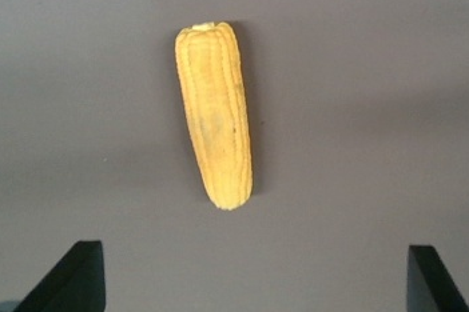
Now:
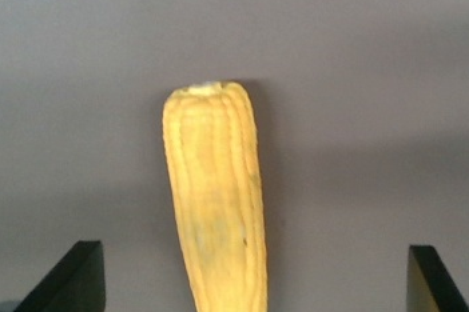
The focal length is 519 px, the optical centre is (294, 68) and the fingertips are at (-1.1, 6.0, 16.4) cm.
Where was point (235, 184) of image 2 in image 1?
[226, 90]
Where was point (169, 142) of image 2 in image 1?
[180, 62]
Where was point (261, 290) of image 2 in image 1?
[247, 164]
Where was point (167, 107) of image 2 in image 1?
[178, 39]
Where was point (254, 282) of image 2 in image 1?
[242, 158]
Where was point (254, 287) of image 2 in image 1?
[242, 162]
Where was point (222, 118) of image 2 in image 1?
[216, 45]
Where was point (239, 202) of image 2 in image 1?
[230, 102]
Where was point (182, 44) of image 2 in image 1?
out of view
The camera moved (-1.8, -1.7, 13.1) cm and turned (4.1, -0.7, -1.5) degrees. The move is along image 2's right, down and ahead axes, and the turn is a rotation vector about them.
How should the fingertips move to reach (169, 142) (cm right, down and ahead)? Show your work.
In image 1: (180, 62)
Lens distortion: small
With the camera's turn undone = (180, 62) rotated by (-4.1, 0.7, 1.5) degrees = (186, 96)
Disparity in y = 96 − 142 = -46 px
Pixels from centre = 96 − 68 = 28 px
Depth = (focal length × move down − pixels from centre × move ahead) / disparity = (519 × (-1.7) − 28 × 13.1) / (-46) = (-882.3 − 366.8) / (-46) = -1249.1 / (-46) = 27.2 cm
Right of the camera = (x − centre x) × depth / focal length = (169 − 294) × 27.2 / 519 = -6.6 cm
Down from the camera = (y − centre y) × depth / focal length = (142 − 68) × 27.2 / 519 = 3.9 cm
Offset = (right, down, depth) − fingertips = (-6.6, 3.9, 27.2) − (-1.1, 6.0, 16.4) = (-5.5, -2.1, 10.8) cm
Between the fingers? no
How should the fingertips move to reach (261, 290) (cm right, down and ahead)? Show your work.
In image 1: (247, 164)
Lens distortion: small
With the camera's turn undone = (247, 164) rotated by (-4.1, 0.7, 1.5) degrees = (250, 202)
Disparity in y = 202 − 290 = -88 px
Pixels from centre = 202 − 68 = 134 px
Depth = (focal length × move down − pixels from centre × move ahead) / disparity = (519 × (-1.7) − 134 × 13.1) / (-88) = (-882.3 − 1755.4) / (-88) = -2637.7 / (-88) = 30.0 cm
Right of the camera = (x − centre x) × depth / focal length = (261 − 294) × 30.0 / 519 = -1.9 cm
Down from the camera = (y − centre y) × depth / focal length = (290 − 68) × 30.0 / 519 = 12.8 cm
Offset = (right, down, depth) − fingertips = (-1.9, 12.8, 30.0) − (-1.1, 6.0, 16.4) = (-0.8, 6.8, 13.6) cm
Between the fingers? no
